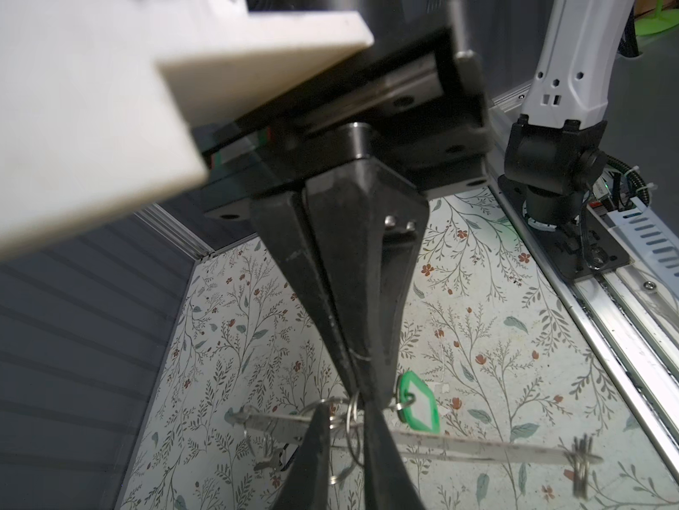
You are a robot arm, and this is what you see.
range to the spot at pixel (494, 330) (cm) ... 35
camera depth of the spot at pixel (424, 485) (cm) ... 30
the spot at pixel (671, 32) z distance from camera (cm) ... 47
